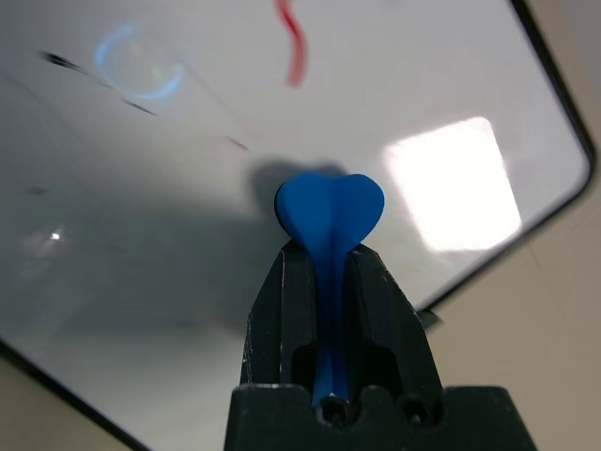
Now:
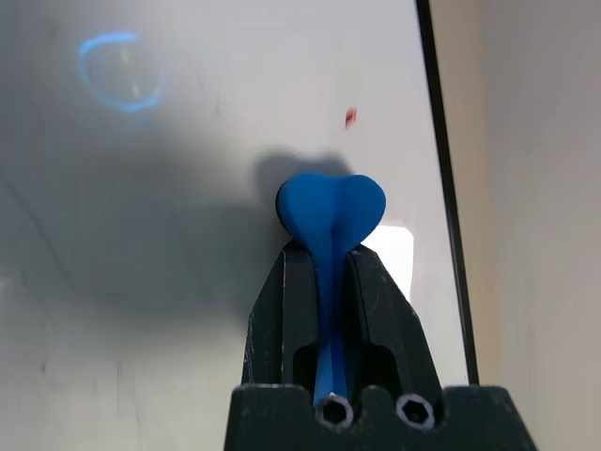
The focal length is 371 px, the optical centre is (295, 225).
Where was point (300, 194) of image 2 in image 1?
moved
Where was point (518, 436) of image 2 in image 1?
on the gripper
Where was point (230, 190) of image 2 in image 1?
[220, 19]
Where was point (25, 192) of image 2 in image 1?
[37, 91]
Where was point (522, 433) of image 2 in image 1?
on the gripper
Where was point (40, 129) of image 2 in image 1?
[22, 20]
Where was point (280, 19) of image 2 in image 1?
out of view
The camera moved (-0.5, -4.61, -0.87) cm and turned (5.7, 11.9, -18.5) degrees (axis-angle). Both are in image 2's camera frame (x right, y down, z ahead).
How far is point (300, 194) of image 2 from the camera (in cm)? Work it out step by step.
Same point in image 1: it moved, so can't triangulate
Depth by eye ~ 11.6 cm
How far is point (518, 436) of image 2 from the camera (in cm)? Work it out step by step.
Same point in image 1: it moves with the camera, so can't triangulate
Depth by eye ~ 6.1 cm
